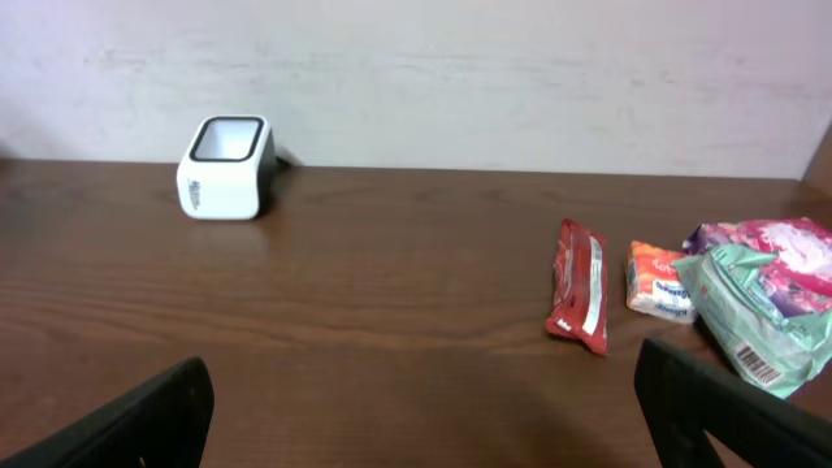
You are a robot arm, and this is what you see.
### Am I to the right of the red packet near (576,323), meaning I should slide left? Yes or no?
No

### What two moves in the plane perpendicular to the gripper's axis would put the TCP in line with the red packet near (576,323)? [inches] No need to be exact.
right by 5, down by 5

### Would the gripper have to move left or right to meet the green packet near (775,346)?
right

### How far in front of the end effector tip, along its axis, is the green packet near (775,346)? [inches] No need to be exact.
6

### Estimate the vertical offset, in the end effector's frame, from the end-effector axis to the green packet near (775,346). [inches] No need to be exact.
down by 4

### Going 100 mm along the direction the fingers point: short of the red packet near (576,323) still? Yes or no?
Yes

